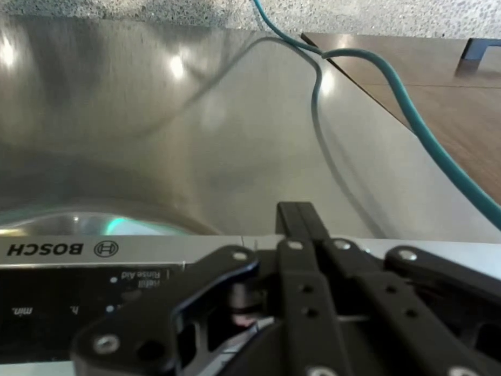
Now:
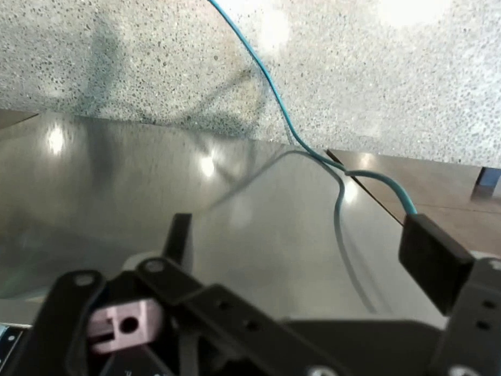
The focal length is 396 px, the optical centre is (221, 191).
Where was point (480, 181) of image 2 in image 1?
[466, 55]
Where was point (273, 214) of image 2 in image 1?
[245, 109]
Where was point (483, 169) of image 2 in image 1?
[470, 40]
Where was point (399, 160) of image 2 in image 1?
[379, 39]
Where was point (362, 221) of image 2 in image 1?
[342, 109]
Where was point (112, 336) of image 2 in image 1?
on the gripper
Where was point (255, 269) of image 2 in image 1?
[226, 173]
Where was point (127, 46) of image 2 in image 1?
out of view
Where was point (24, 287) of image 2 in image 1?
out of view
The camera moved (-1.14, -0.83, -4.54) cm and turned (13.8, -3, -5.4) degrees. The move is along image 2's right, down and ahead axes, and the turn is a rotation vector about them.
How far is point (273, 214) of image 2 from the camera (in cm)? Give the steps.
In image 1: (245, 109)
Lens distortion: small
With the camera's turn undone = (245, 109) rotated by (-13.8, 3, 5.4) degrees = (268, 209)
Shift in x = 268 - 273 = -5 px, too small to triangulate
Depth by eye ≈ 47.8 cm
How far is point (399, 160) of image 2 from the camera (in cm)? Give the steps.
In image 1: (379, 39)
Lens distortion: small
With the camera's turn undone = (379, 39) rotated by (-13.8, 3, 5.4) degrees = (403, 154)
Shift in y = 154 - 160 = -6 px, too small to triangulate
Depth by eye ≈ 84.4 cm
